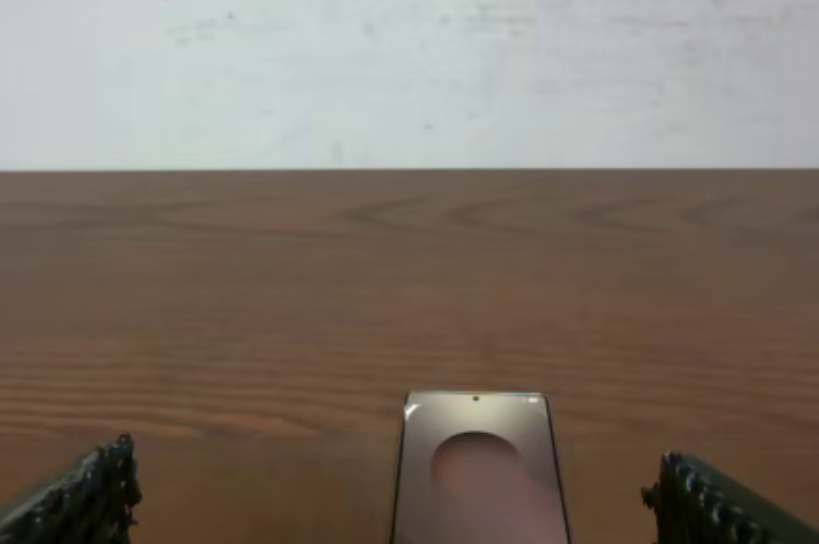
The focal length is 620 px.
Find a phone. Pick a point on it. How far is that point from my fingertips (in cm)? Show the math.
Where the fingertips would meet: at (401, 486), depth ≈ 9.5 cm
Phone: at (481, 531), depth ≈ 27.2 cm
Ahead = object depth - fingertip depth = 27.2 - 9.5 = 17.7 cm
Right of the fingertips ≈ 3.4 cm
Down from the fingertips ≈ 8.3 cm
Straight-line distance = √(ahead² + right² + down²) = √(17.7² + 3.4² + 8.3²) = 19.8 cm
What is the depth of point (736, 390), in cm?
35.0
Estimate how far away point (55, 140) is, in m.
0.594
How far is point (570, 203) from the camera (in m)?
0.552
